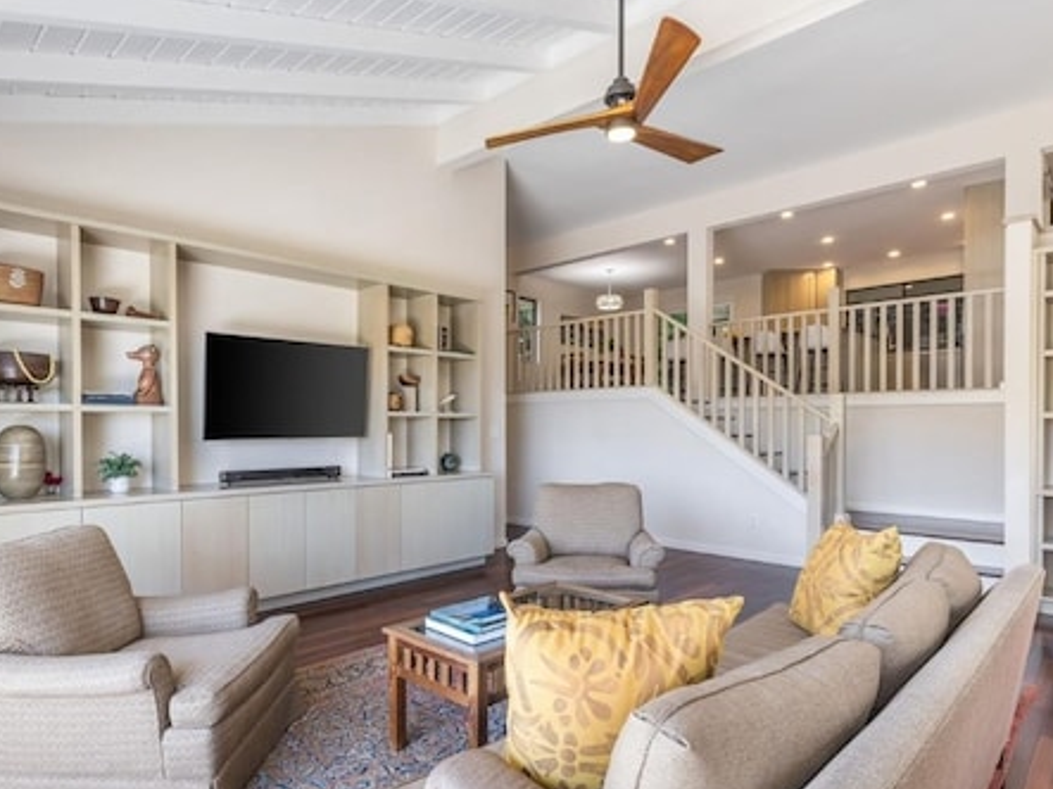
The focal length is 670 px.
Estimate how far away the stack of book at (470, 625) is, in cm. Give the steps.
Edge pixels: (425, 633), (506, 613)
Real span ≈ 31.6 cm
Span in the image = sqrt((506 - 425)^2 + (633 - 613)^2) = 83 px
Distance = focal length * real span / span in the image = 670 * 31.6 / 83 = 255.1 cm
